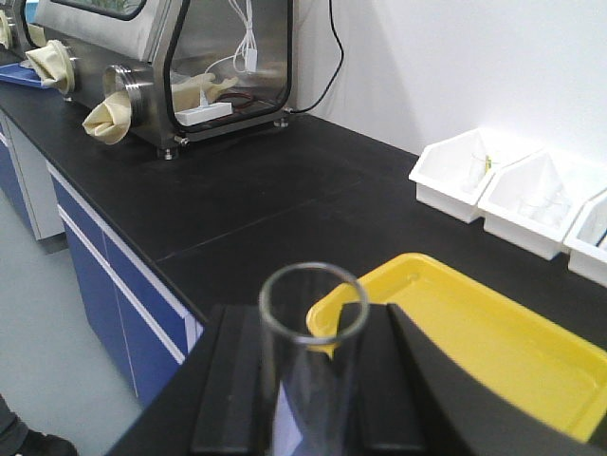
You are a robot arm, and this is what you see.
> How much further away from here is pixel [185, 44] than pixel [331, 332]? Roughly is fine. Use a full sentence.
Pixel [185, 44] is more remote from the camera than pixel [331, 332] by 0.70 m.
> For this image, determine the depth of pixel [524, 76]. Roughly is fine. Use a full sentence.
The depth of pixel [524, 76] is 0.98 m.
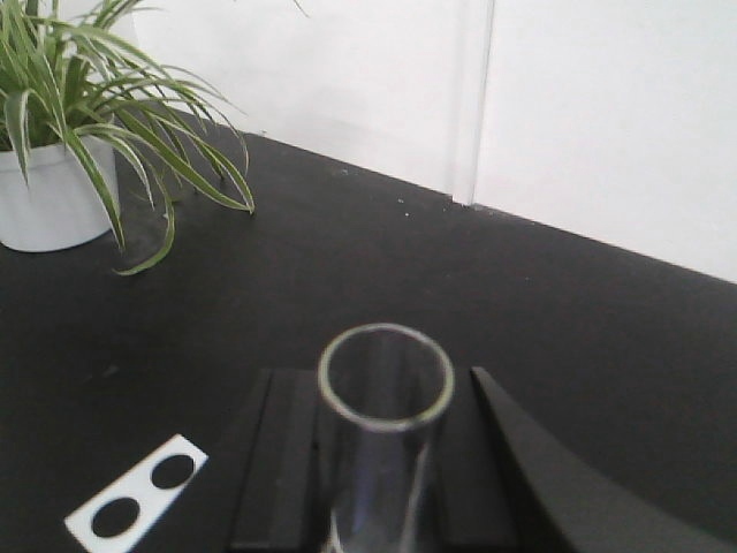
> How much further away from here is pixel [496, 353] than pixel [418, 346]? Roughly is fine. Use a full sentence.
Pixel [496, 353] is more remote from the camera than pixel [418, 346] by 0.43 m.
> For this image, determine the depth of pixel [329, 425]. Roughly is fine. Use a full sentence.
The depth of pixel [329, 425] is 0.09 m.
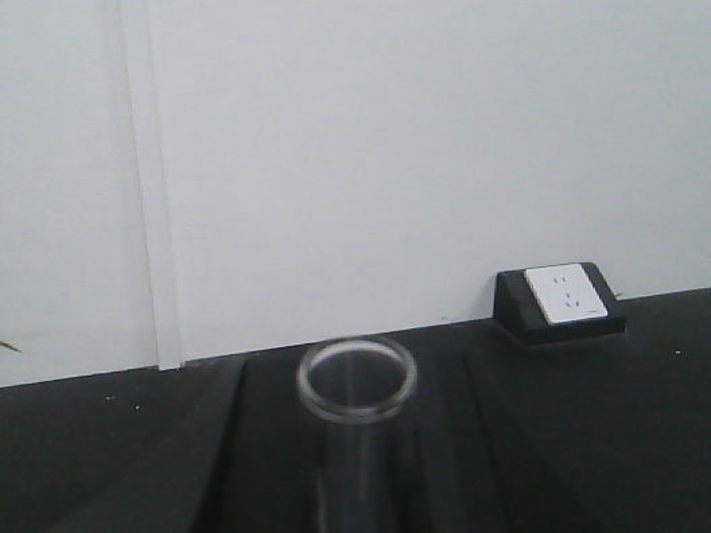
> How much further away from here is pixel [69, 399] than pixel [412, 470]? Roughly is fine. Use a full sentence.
Pixel [69, 399] is more remote from the camera than pixel [412, 470] by 0.65 m.
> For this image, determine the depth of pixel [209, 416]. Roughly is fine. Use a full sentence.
The depth of pixel [209, 416] is 0.10 m.
